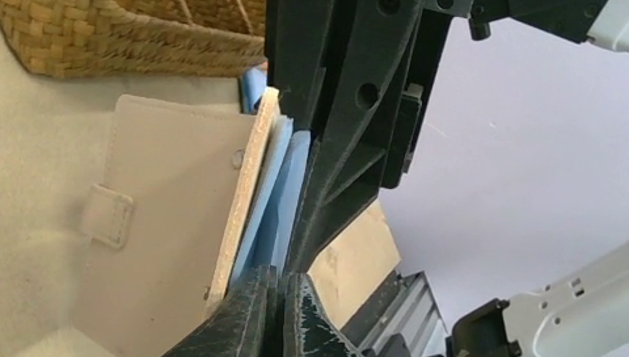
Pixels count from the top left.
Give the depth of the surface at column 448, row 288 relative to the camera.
31.5 in
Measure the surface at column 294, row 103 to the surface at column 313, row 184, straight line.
1.3 in
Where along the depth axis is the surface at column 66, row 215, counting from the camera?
11.1 in
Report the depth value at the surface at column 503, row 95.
28.9 in
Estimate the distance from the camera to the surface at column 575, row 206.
28.5 in
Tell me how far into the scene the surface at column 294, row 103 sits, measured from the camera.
8.4 in
